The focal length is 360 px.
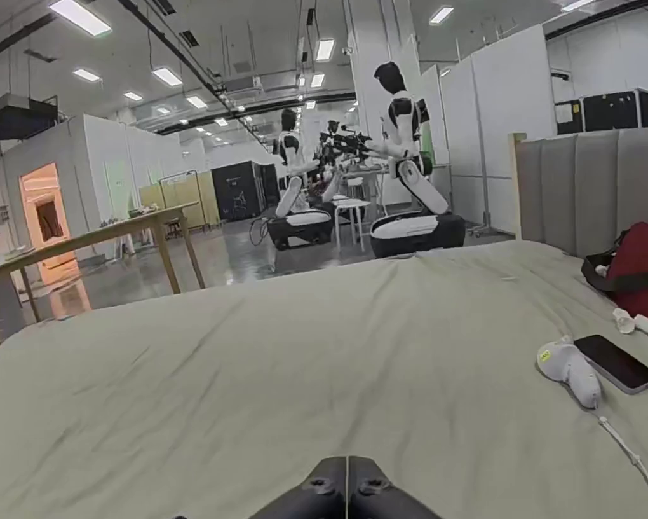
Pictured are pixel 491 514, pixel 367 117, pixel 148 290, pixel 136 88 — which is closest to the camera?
pixel 491 514

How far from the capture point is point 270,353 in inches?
24.00

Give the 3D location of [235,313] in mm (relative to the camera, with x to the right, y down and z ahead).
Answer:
(-218, 129, 858)

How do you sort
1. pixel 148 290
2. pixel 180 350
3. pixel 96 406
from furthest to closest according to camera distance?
1. pixel 148 290
2. pixel 180 350
3. pixel 96 406

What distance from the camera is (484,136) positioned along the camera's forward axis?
10.003 ft

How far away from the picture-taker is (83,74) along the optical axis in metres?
6.286

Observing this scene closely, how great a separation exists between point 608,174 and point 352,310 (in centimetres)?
67.8

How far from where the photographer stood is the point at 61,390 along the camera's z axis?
58.3cm

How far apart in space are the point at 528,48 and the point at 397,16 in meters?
3.895

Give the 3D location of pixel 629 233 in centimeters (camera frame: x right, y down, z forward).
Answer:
(59.1, -7.4, 53.6)

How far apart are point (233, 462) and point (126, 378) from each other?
364 mm

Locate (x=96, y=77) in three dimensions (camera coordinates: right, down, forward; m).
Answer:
(-5.018, -4.151, 6.405)

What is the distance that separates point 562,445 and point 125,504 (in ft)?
1.557

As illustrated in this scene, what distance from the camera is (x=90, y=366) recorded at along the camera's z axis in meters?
0.674

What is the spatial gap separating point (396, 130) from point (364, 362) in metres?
2.189

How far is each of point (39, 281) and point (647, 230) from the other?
8057 mm

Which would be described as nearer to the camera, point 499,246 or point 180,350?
point 180,350

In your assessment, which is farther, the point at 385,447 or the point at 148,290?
the point at 148,290

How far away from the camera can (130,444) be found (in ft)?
1.312

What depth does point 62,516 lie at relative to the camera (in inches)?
10.51

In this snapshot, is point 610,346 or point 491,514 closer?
point 491,514

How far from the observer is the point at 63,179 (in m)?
5.890

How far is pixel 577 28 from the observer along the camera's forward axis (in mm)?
5333
